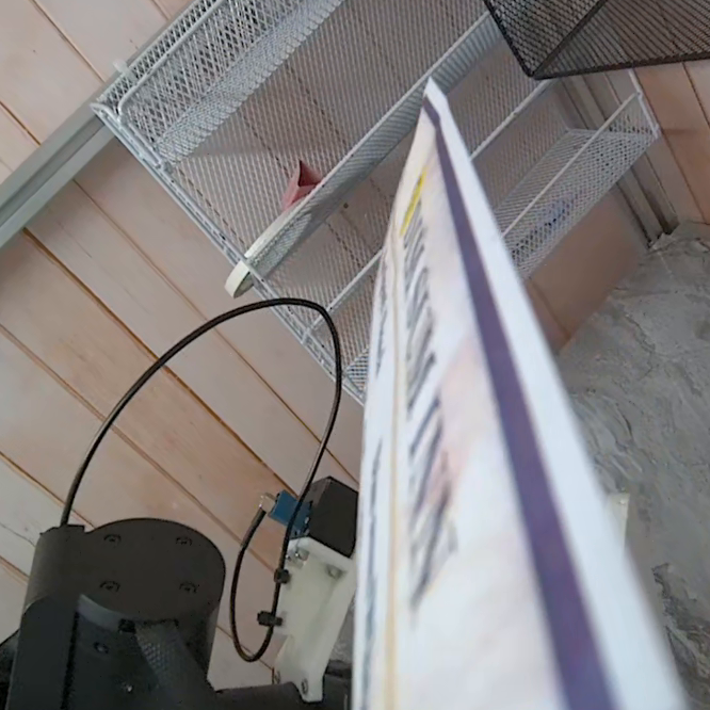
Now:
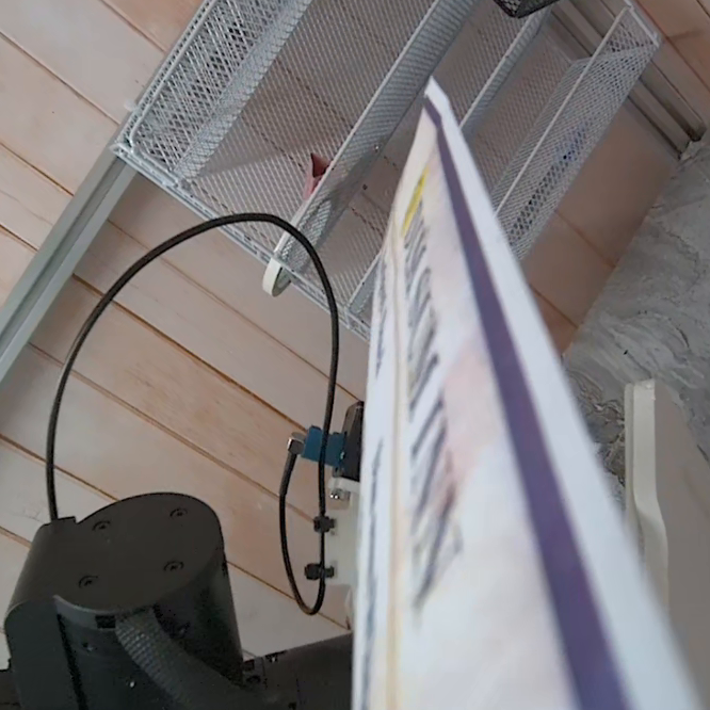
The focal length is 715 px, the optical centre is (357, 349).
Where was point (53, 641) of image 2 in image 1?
moved
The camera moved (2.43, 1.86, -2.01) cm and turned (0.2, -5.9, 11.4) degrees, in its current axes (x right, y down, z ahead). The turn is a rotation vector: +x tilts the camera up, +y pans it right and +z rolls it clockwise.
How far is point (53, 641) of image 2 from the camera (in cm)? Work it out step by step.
In image 1: it moved, so can't triangulate
Depth ~ 21.8 cm
